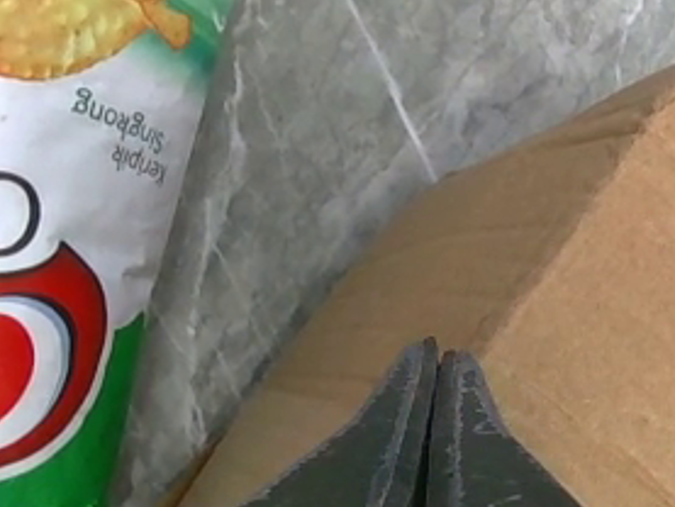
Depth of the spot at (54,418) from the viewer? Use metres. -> about 0.232 m
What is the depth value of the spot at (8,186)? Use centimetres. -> about 21.9 cm
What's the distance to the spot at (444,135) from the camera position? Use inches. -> about 13.4 in
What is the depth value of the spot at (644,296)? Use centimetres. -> about 15.8 cm
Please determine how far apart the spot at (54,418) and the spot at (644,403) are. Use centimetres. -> about 13.9 cm
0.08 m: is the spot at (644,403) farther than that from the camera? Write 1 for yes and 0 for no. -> 1
